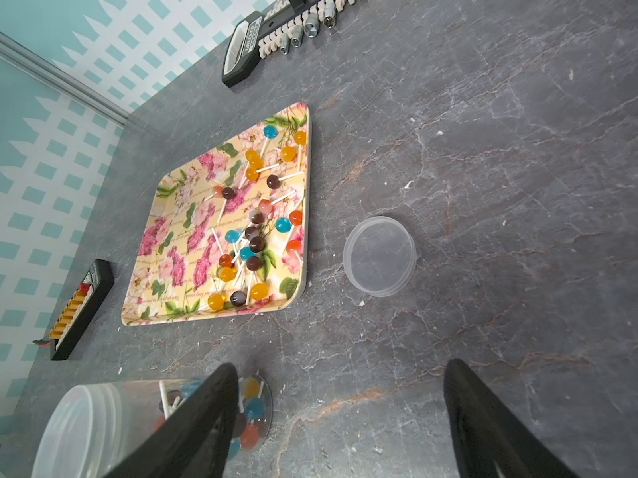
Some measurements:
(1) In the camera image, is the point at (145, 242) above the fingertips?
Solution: Yes.
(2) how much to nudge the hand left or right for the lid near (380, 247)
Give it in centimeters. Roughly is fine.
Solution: 3 cm to the right, approximately.
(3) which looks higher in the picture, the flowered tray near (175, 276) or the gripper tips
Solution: In the picture, the flowered tray near (175, 276) appears higher than the gripper tips.
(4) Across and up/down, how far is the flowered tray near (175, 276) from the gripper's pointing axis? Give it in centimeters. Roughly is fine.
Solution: Move the gripper 21 cm to the left and 11 cm down.
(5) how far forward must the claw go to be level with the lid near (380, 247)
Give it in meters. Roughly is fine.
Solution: The lid near (380, 247) is 0.12 m ahead.
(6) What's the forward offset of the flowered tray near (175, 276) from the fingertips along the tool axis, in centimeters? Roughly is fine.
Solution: About 22 cm along the axis.
